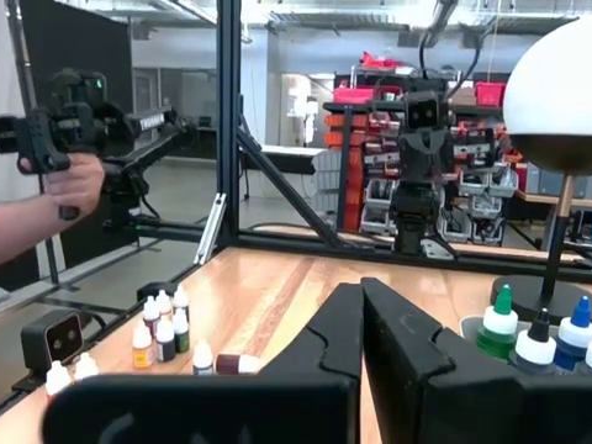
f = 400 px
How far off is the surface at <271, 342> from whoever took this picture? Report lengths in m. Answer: About 0.474 metres.
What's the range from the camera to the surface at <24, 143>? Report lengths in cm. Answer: About 46.4 centimetres.
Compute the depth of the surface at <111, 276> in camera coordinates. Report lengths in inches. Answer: About 105.5 inches.
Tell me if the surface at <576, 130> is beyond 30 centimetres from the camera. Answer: Yes.
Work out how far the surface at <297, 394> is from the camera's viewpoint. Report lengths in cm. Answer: About 3.5 centimetres.
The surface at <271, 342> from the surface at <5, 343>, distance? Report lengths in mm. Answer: About 1925 millimetres.
